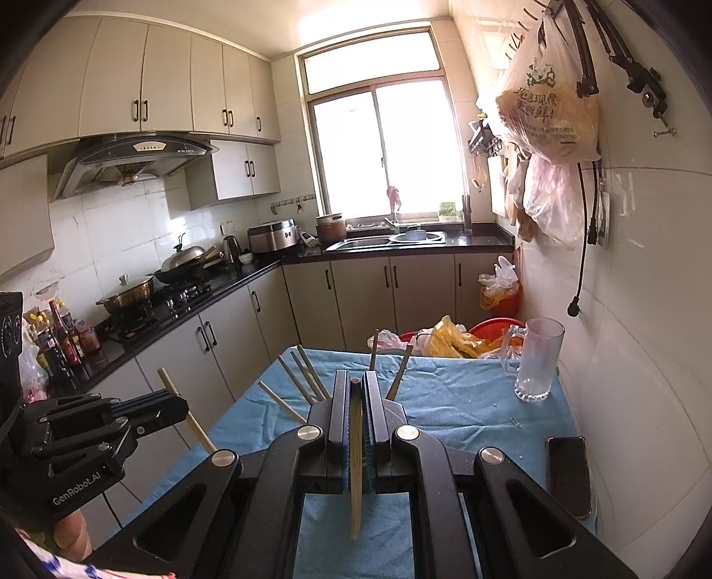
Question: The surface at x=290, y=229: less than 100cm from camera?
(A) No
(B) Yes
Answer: A

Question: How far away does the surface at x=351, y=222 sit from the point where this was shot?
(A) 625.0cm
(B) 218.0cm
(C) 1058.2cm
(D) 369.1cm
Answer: B

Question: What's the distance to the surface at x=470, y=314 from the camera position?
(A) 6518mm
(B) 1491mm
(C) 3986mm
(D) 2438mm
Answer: B

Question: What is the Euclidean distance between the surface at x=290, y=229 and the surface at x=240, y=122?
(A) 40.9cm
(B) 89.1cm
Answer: B

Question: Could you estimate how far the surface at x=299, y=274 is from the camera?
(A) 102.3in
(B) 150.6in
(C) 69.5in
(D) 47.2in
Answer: C

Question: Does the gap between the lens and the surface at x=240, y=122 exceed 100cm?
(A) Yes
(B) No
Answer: A

